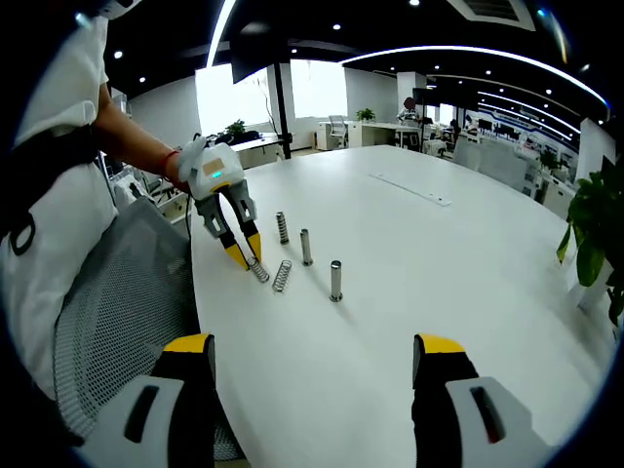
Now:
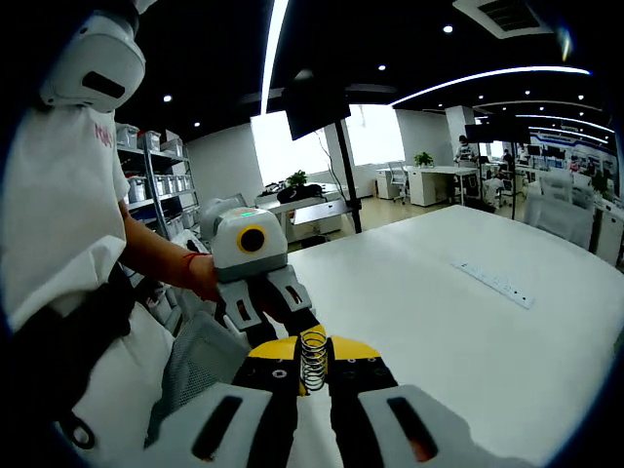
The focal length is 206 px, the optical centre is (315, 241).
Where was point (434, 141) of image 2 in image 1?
[380, 101]
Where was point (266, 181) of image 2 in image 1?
[205, 133]
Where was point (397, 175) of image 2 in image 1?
[337, 128]
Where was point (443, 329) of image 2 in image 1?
[354, 209]
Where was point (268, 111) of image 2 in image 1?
[214, 64]
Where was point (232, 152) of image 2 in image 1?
[174, 105]
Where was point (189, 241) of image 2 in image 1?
[132, 183]
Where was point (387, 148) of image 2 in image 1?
[331, 104]
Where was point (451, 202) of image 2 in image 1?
hidden
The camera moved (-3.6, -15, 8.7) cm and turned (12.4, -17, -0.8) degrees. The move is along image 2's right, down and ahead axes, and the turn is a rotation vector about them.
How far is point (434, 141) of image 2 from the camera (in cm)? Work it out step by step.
Match in image 1: (380, 101)
Lens distortion: too large to triangulate
Depth ~ 493.9 cm
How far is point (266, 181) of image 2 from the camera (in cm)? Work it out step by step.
Match in image 1: (205, 133)
Lens distortion: too large to triangulate
Depth ~ 443.5 cm
